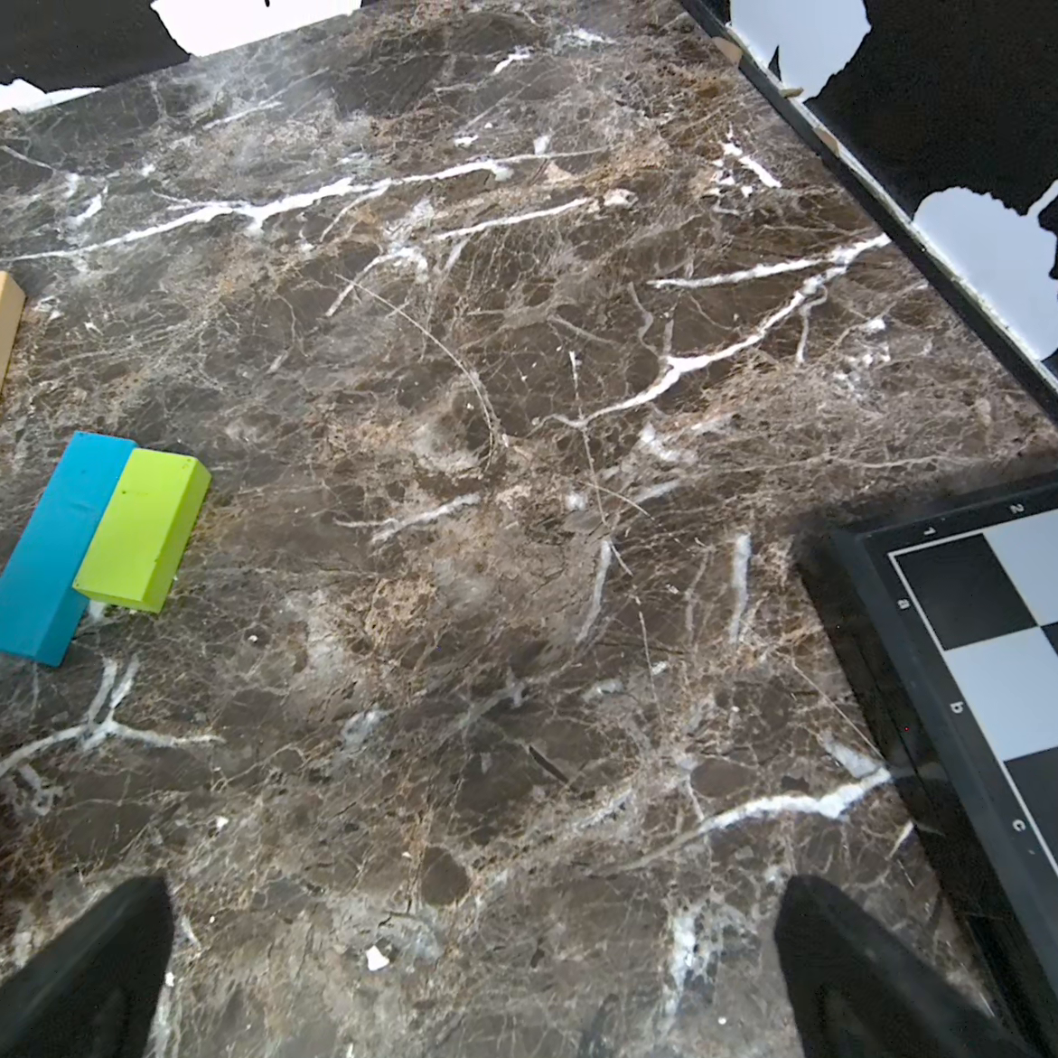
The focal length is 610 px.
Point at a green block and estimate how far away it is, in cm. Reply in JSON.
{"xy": [130, 562], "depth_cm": 23.9}
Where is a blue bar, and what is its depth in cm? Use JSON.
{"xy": [34, 612], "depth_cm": 23.3}
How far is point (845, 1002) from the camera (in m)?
0.08
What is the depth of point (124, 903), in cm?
8.5
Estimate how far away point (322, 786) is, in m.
0.22
